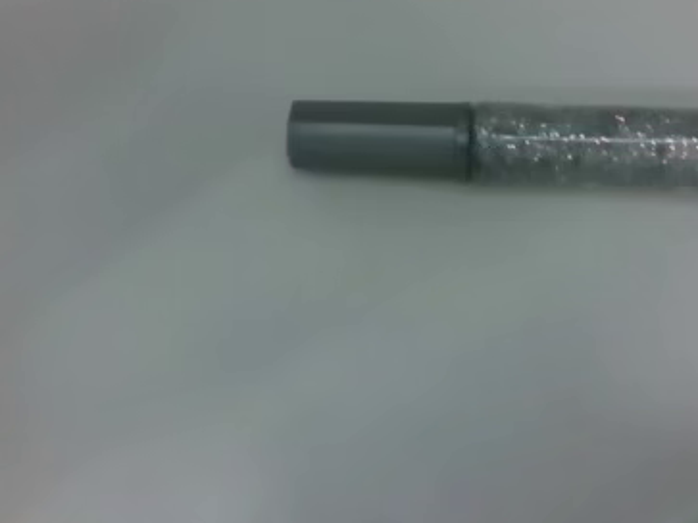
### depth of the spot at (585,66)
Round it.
The spot at (585,66) appears at a camera distance of 21 cm.

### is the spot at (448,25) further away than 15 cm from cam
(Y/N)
Y

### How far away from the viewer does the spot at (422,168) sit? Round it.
The photo places the spot at (422,168) at a depth of 20 cm.

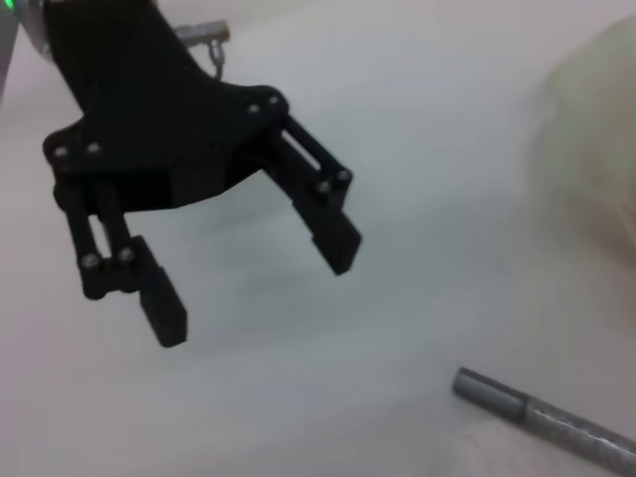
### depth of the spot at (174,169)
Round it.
The spot at (174,169) appears at a camera distance of 19 cm.

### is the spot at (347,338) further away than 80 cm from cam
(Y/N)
N

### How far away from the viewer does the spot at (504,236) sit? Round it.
The photo places the spot at (504,236) at a depth of 35 cm.

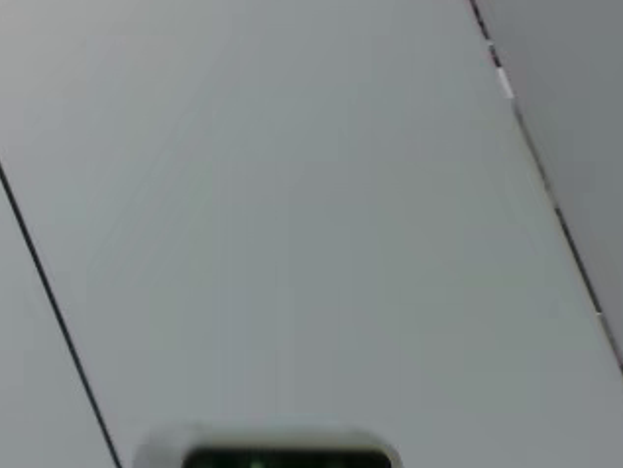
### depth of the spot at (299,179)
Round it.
The spot at (299,179) appears at a camera distance of 92 cm.

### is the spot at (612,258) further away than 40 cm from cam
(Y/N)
Y

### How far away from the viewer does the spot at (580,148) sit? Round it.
The photo places the spot at (580,148) at a depth of 90 cm.

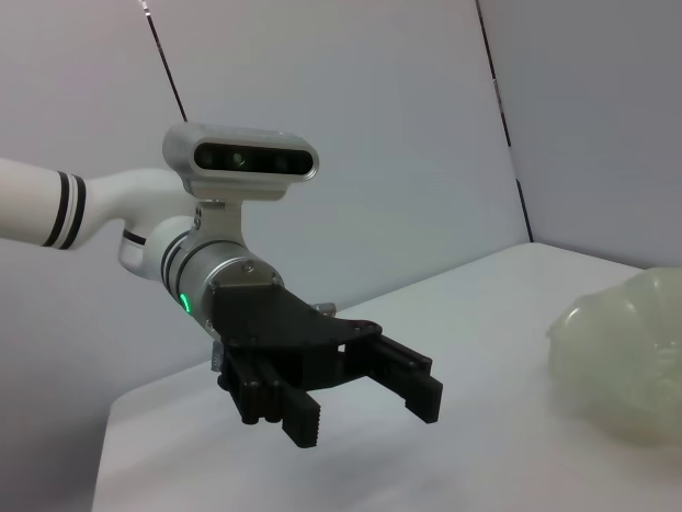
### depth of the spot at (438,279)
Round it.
The spot at (438,279) appears at a camera distance of 90 cm.

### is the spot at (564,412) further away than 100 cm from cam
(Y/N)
N

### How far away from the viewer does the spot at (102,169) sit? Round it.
The photo places the spot at (102,169) at a depth of 78 cm.

